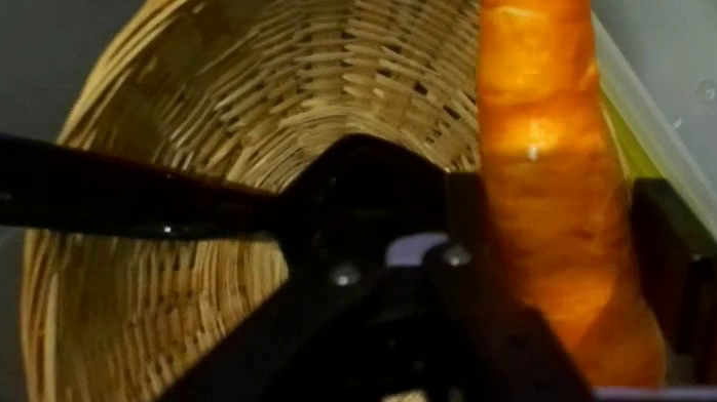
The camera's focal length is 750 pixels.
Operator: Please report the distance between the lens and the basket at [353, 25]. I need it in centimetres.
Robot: approx. 23.5 cm
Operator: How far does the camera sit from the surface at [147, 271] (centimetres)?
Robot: approx. 24.5 cm
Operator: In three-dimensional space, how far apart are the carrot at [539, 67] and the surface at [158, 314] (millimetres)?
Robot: approx. 155 mm
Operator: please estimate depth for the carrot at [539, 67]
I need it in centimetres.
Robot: approx. 14.7 cm
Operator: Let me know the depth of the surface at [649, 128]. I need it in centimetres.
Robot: approx. 23.1 cm
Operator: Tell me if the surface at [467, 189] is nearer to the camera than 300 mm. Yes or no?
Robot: yes
